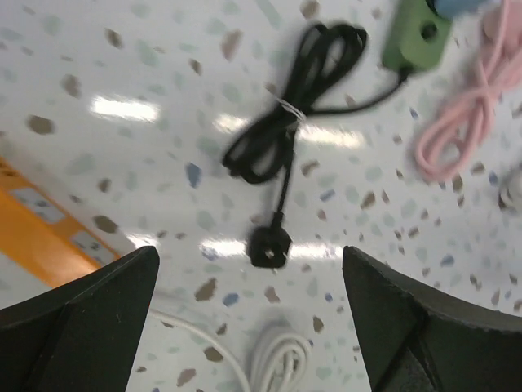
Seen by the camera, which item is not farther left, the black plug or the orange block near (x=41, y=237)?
the black plug
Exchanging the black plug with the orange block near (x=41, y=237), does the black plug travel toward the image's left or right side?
left
